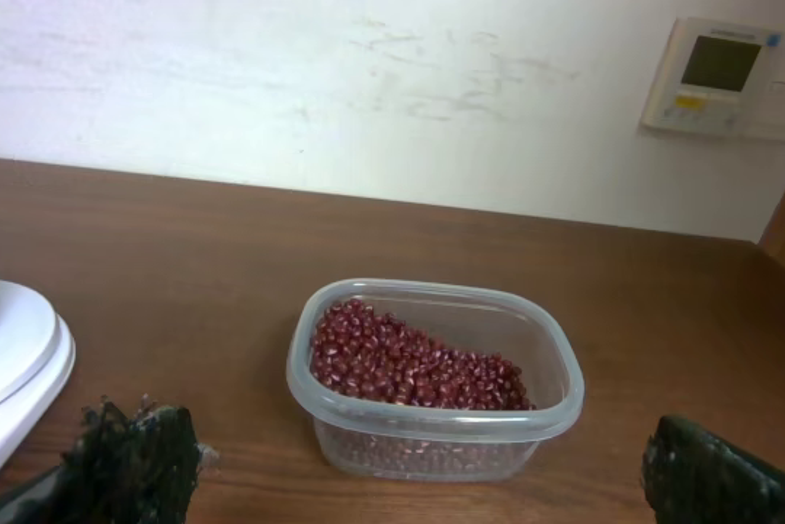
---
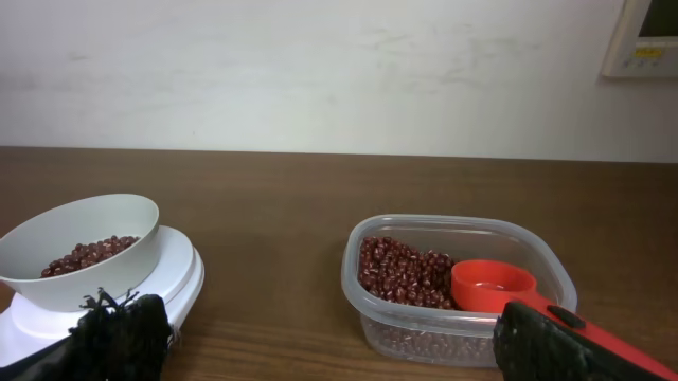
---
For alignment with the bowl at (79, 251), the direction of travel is left.
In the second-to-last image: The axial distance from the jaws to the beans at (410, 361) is 15.3 centimeters.
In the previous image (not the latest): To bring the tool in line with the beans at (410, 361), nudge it left.
